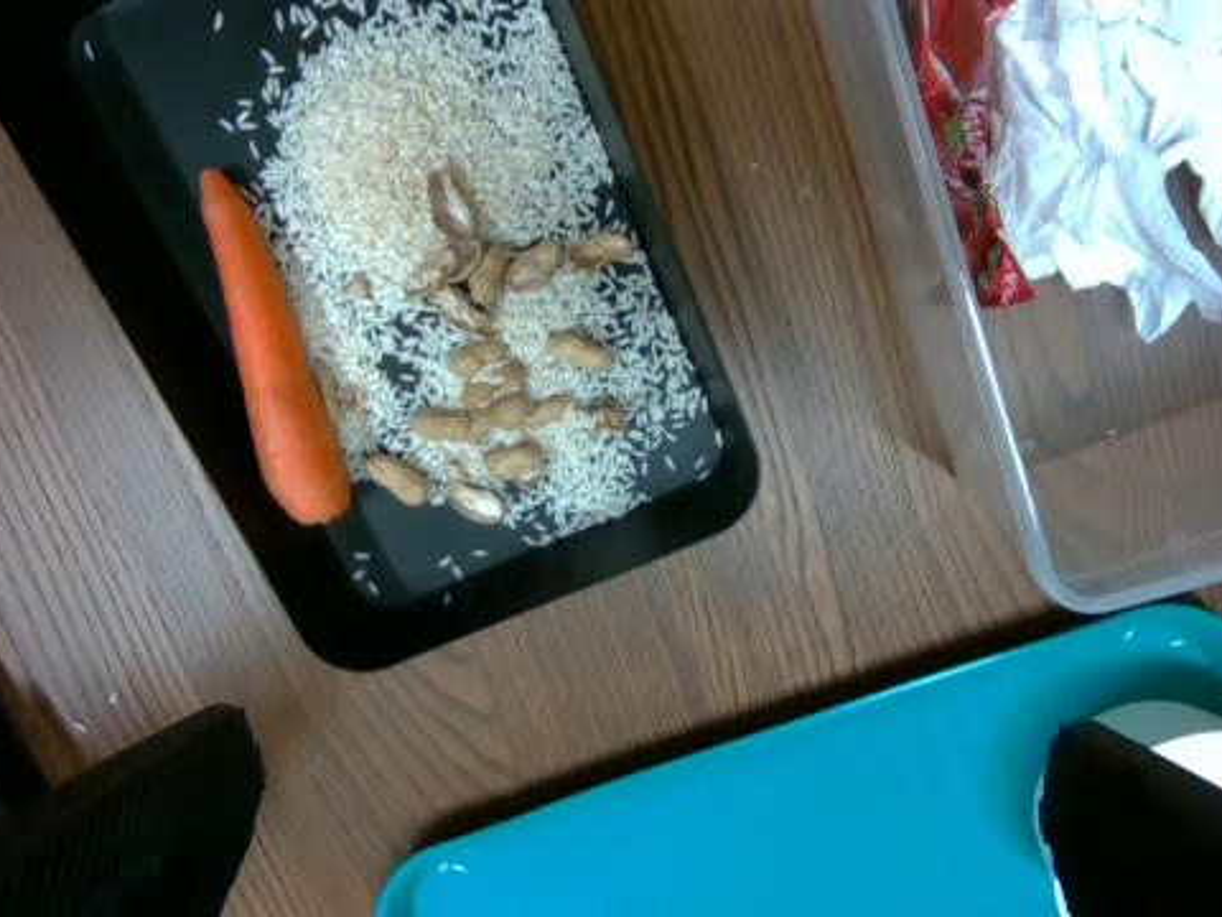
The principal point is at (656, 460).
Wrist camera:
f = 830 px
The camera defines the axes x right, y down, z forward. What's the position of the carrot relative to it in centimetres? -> (-13.4, -0.5, 30.9)
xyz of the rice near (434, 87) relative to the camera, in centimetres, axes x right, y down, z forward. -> (-8.0, -13.5, 29.7)
